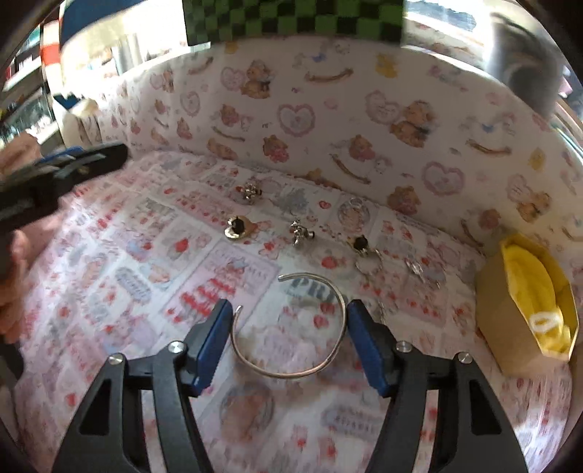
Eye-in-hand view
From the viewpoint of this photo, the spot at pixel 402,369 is 6 cm away.
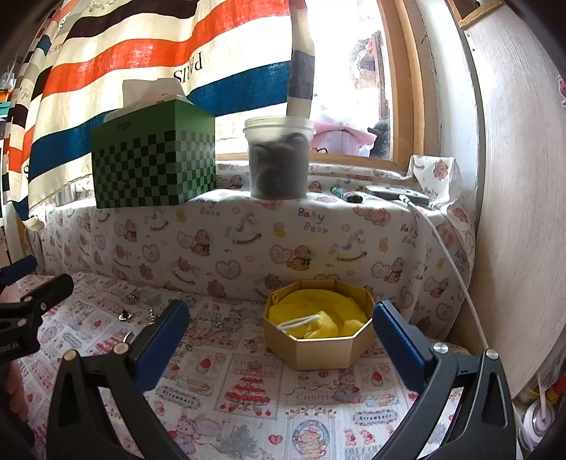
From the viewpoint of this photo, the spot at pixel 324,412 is 14 cm away.
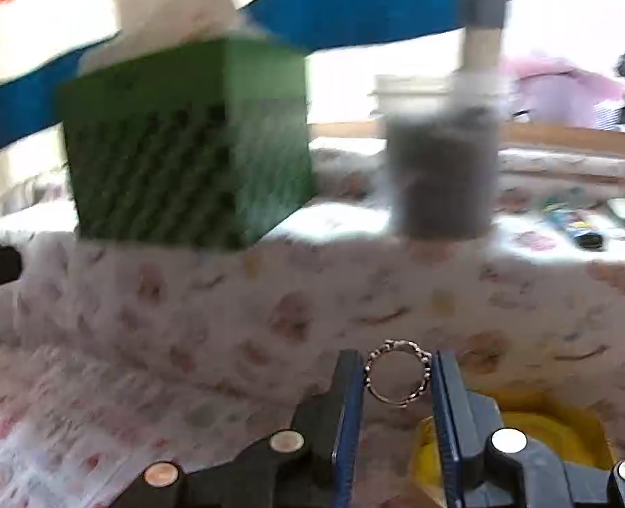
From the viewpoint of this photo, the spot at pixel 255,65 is 25 cm away.
